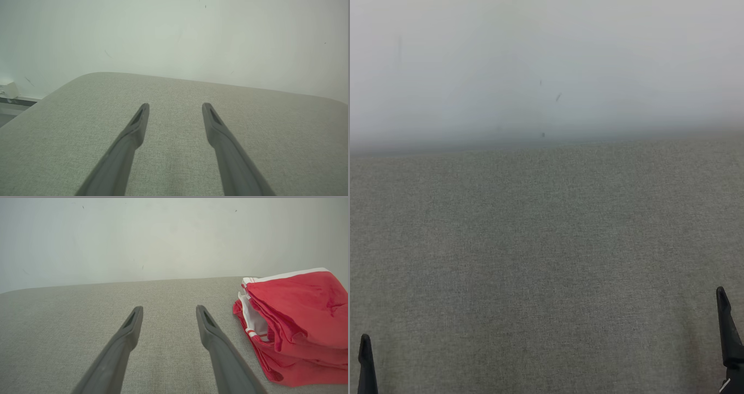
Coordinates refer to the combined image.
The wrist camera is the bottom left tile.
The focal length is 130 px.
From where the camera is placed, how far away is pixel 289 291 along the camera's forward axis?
0.693 feet

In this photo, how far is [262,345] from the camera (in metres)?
0.172

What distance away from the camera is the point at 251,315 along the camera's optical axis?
0.733 feet

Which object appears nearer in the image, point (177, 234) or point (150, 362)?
point (150, 362)

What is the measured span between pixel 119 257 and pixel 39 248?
0.342 m

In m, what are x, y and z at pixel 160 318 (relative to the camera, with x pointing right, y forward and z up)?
(-0.028, 0.271, -0.023)

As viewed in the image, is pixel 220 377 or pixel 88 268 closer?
pixel 220 377

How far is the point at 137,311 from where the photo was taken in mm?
101

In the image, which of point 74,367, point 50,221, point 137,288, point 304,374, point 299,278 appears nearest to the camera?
point 304,374

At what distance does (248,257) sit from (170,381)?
1.999 ft

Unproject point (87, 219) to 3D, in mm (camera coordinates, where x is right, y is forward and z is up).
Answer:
(-336, 500, 337)

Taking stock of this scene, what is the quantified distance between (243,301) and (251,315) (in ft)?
0.115

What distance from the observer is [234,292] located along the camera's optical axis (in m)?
0.352

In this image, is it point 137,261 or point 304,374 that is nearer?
point 304,374

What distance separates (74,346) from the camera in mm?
223

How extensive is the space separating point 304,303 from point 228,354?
0.214m

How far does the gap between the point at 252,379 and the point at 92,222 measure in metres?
0.673

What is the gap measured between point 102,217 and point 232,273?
58.7 cm

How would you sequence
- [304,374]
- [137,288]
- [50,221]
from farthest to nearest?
1. [50,221]
2. [137,288]
3. [304,374]

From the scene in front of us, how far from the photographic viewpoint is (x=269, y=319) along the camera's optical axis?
0.586ft

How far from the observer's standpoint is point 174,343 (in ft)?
0.731

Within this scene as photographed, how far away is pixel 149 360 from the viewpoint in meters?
0.200

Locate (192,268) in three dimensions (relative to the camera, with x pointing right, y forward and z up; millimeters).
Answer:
(84, 603, 175)
